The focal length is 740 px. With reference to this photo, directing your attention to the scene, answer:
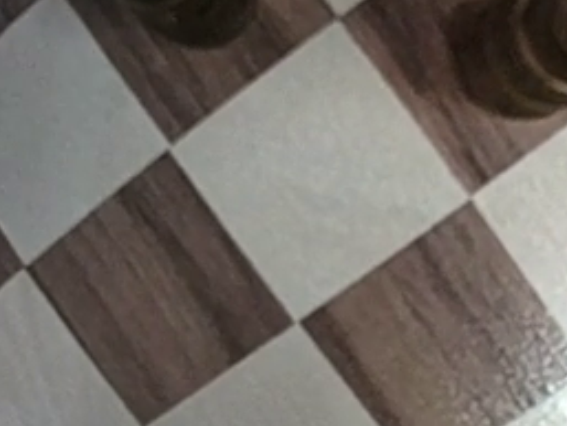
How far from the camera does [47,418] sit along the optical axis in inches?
4.43

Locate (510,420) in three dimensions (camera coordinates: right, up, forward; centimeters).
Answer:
(3.3, -3.0, 10.2)

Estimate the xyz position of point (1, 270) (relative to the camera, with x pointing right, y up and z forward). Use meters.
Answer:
(-0.044, -0.009, 0.110)

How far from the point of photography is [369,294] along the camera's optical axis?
10.3 cm

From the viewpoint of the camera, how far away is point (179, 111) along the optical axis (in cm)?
10.4

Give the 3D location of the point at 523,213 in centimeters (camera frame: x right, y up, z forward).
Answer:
(3.3, 0.0, 9.8)

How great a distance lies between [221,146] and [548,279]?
1.94 inches

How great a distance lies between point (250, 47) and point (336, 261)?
1.26 inches

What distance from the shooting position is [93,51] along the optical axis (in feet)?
0.34

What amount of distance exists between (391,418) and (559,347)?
2.6 cm

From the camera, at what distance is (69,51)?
0.10 metres

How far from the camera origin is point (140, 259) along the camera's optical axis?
10.7cm

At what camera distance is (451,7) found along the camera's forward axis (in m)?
0.10

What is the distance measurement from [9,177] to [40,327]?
0.93 inches

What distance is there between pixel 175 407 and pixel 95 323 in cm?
1.7

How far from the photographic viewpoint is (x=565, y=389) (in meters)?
0.10

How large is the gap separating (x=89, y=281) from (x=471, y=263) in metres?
0.06

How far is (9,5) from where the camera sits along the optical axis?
105 mm
